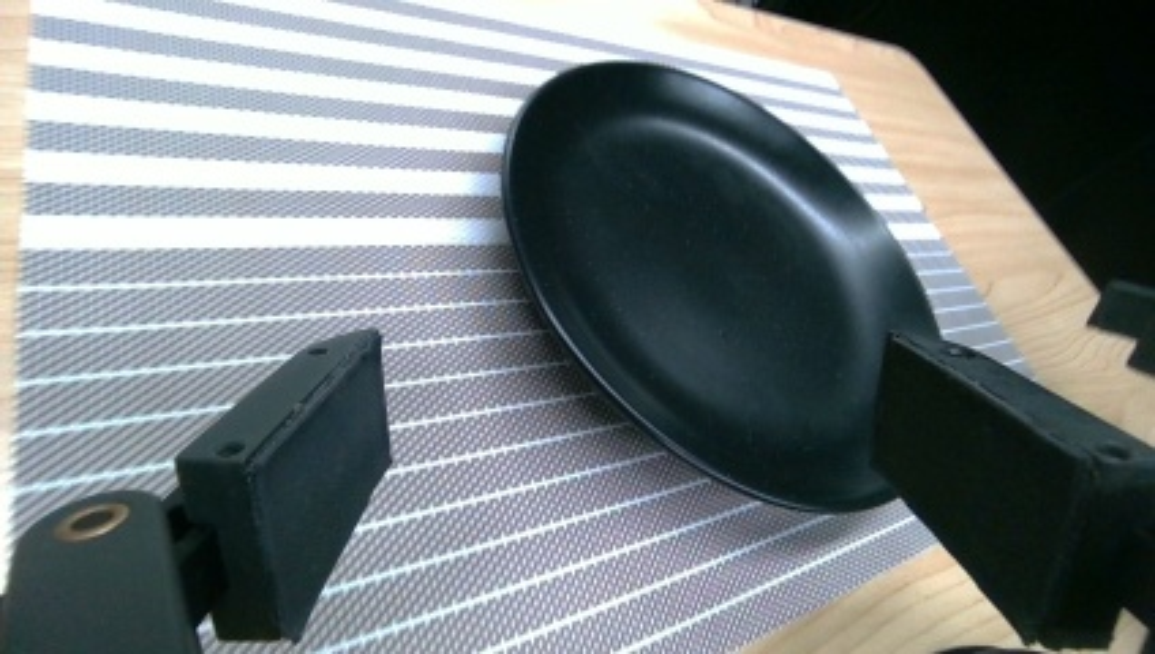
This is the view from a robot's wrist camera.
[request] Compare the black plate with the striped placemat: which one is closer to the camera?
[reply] The striped placemat.
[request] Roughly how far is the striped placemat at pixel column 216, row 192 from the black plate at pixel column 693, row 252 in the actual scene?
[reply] 17.7 cm.
